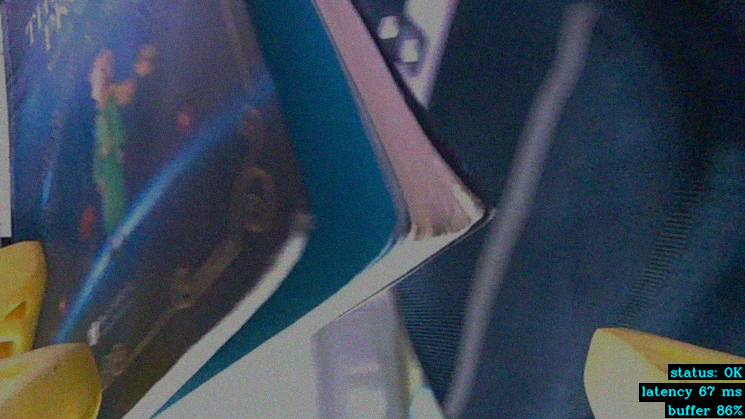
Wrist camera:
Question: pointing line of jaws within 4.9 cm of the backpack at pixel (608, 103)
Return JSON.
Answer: {"result": false}

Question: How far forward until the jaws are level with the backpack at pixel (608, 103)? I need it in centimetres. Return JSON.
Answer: {"result_cm": 7.6}

